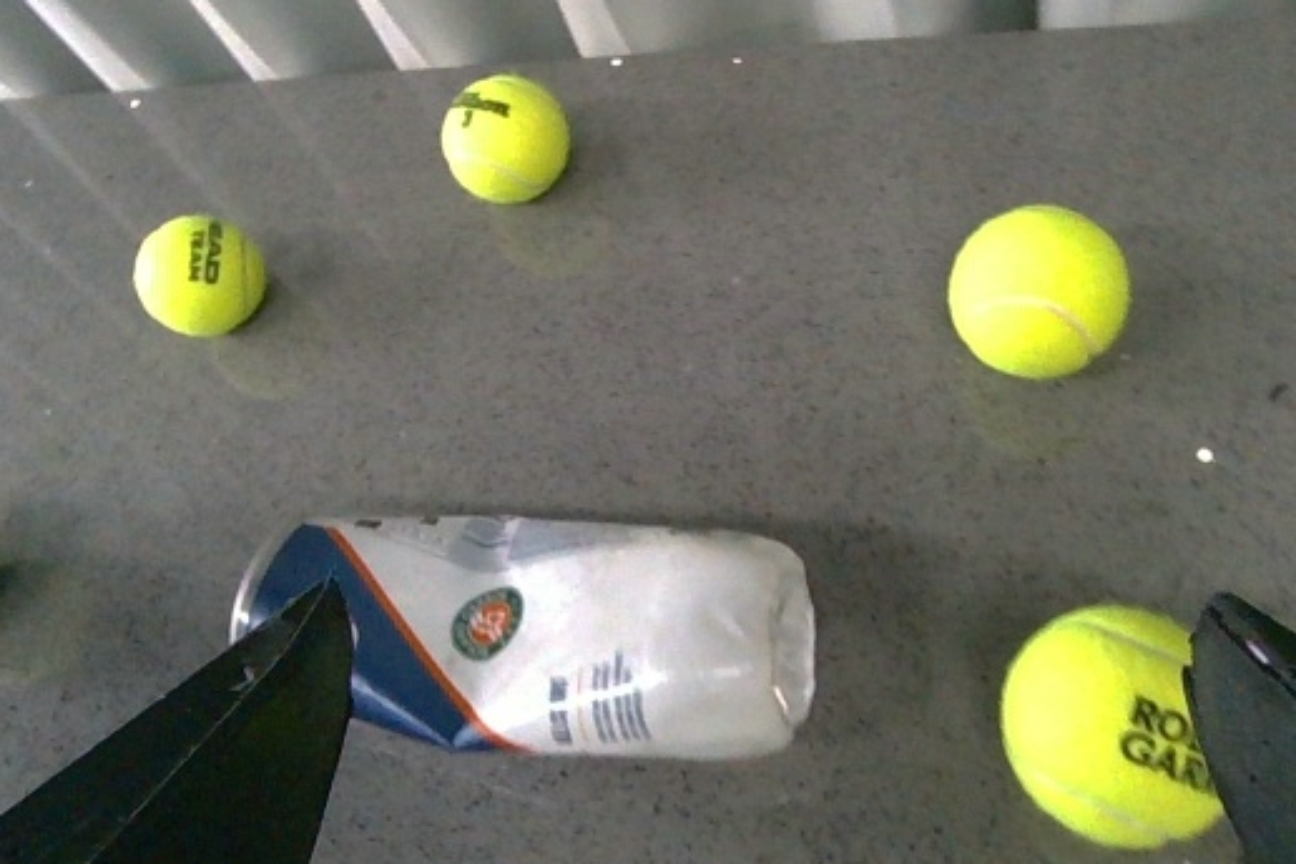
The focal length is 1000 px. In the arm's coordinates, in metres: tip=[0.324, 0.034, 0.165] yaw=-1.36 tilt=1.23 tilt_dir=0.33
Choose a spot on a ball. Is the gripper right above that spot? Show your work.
Ball: pixel (1038, 292)
Spot straight below the gripper: below the picture
Error right in the picture ~ 0.066 m
Error up in the picture ~ 0.218 m
Picture right, in the arm's axes = (cos(yaw), sin(yaw)) = (cos(-1.36), sin(-1.36)) = (0.209, -0.978)
Picture up, in the arm's axes = (-sin(yaw), cos(yaw)) = (0.978, 0.209)
Move = error right * picture right + error up * picture up = 0.066 * (0.209, -0.978) + 0.218 * (0.978, 0.209) = (0.227, -0.019) m
New position = tip + move = (0.324, 0.034) + (0.227, -0.019) = (0.551, 0.015) m
Distance to move = sqrt(0.227**2 + (-0.019)**2) = 0.228 m
Lined up (within 0.02 m)? 0.228 >= 0.02, so no
